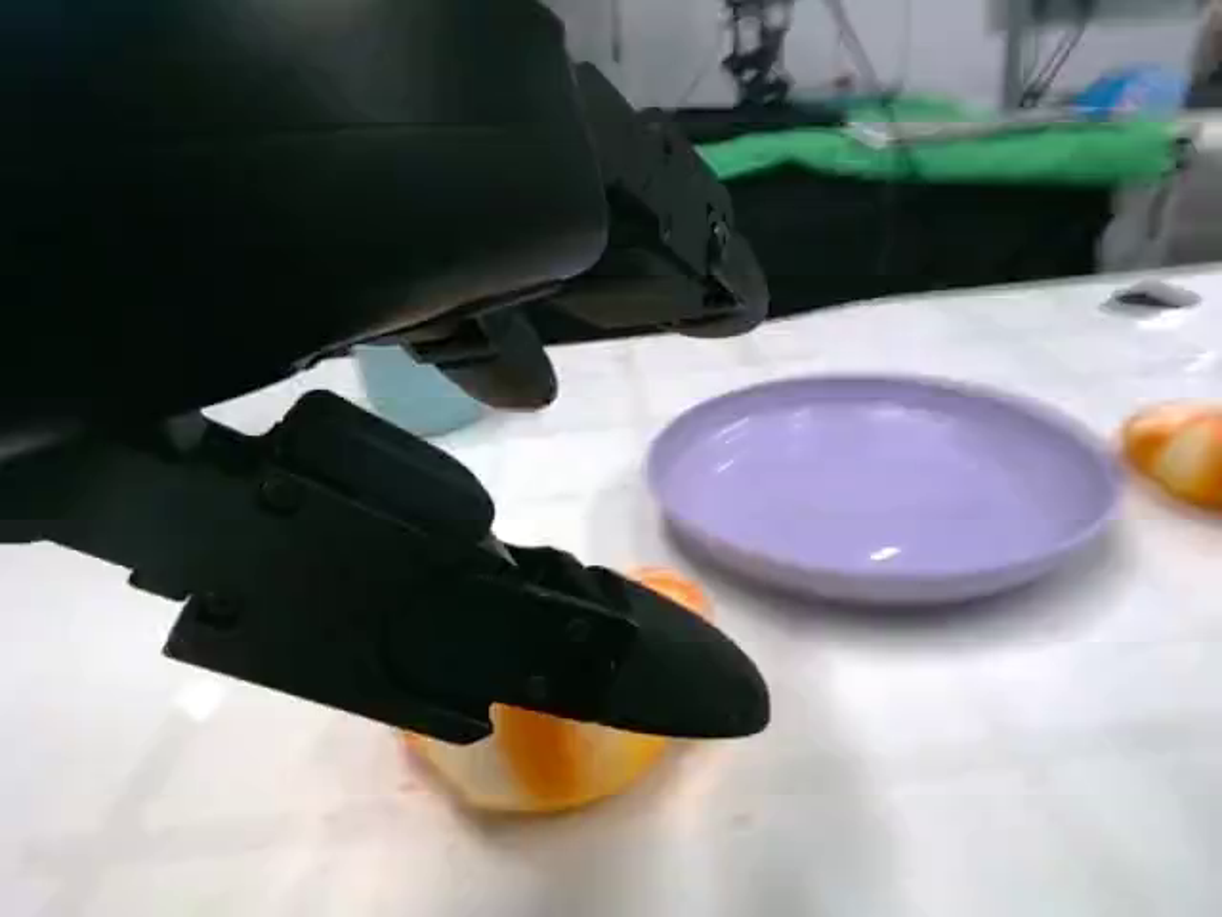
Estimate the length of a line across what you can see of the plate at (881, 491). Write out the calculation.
Physical size ≈ 18.7 cm
Edge pixels: (653, 490), (1117, 490)
Size in the image = 1117 − 653 = 464 px
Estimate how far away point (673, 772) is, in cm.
22.3
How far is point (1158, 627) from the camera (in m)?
0.257
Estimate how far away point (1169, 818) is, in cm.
19.4
